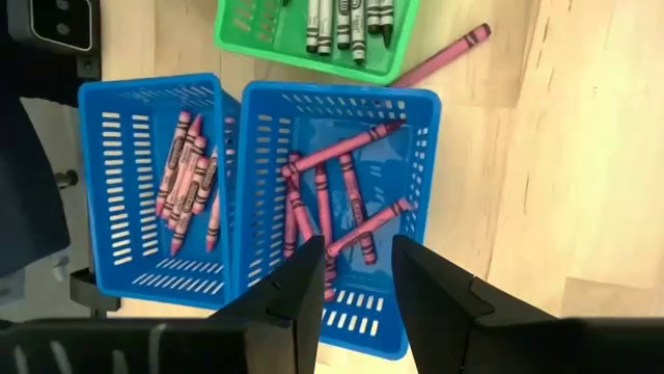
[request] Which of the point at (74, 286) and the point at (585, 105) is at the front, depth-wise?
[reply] point at (585, 105)
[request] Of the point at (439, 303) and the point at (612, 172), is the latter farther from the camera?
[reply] yes
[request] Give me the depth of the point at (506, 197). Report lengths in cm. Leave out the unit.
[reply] 21.8
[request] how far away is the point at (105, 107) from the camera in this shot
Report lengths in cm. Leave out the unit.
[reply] 24.1
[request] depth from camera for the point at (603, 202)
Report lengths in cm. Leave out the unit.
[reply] 20.4
